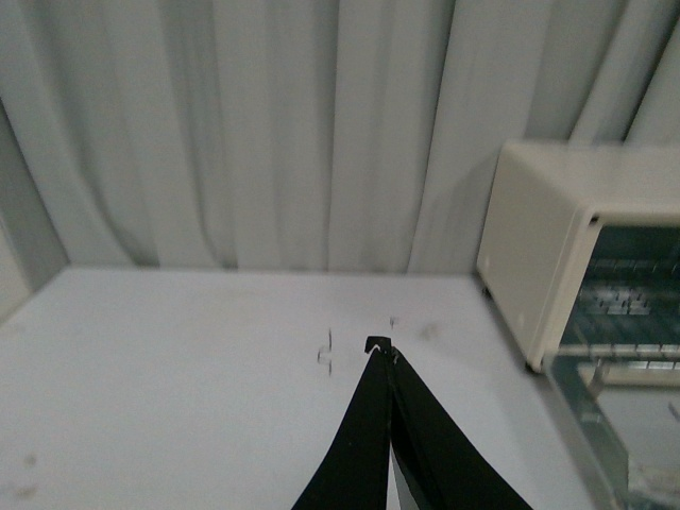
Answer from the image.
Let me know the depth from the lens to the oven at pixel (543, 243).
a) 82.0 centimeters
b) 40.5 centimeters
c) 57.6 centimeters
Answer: b
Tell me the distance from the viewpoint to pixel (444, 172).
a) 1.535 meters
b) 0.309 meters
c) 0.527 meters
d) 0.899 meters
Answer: c
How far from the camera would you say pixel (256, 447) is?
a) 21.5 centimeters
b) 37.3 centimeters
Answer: b
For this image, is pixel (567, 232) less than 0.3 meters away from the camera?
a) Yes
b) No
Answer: b
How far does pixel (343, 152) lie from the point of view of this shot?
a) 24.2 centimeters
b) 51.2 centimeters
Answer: b
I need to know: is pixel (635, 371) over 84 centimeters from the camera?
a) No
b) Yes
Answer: a
